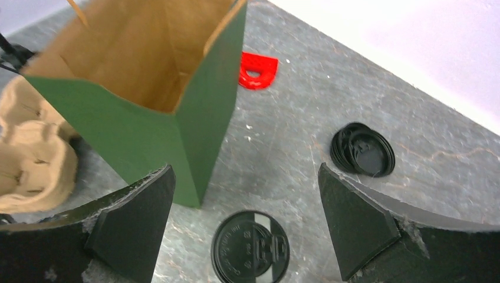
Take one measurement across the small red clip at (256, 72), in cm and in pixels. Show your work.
Real size ≈ 7.9 cm
Opposite edges: (254, 90), (260, 55)
Size in pixels = √((260 - 254)² + (90 - 55)²) = 36 px
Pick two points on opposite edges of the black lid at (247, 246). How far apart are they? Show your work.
Real size ≈ 8.5 cm
Opposite edges: (211, 246), (289, 246)
Size in pixels = 289 - 211 = 78 px
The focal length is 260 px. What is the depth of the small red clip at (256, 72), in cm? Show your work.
Depth = focal length × real size / size in pixels = 260 × 7.9 / 36 = 57.1 cm
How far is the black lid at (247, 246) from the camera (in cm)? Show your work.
Depth = focal length × real size / size in pixels = 260 × 8.5 / 78 = 28.3 cm
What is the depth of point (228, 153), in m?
0.46
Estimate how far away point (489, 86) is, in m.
0.53
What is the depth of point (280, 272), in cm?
27.0
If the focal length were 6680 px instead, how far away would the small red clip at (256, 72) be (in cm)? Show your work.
Depth = focal length × real size / size in pixels = 6680 × 7.9 / 36 = 1465.9 cm
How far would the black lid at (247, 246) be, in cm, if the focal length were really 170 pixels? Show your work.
Depth = focal length × real size / size in pixels = 170 × 8.5 / 78 = 18.5 cm
